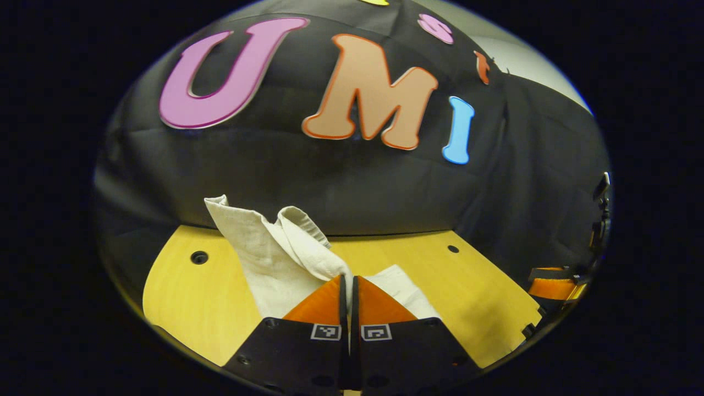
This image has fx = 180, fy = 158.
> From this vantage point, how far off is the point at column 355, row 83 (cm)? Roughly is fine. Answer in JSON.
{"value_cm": 30}
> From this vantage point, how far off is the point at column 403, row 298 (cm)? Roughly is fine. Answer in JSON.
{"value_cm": 33}
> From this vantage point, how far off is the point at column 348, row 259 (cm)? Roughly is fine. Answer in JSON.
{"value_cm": 47}
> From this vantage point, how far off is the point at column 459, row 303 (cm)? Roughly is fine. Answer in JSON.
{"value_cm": 33}
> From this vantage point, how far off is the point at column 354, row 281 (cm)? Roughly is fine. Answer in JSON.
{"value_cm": 12}
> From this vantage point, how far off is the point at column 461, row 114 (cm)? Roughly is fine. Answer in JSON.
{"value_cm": 46}
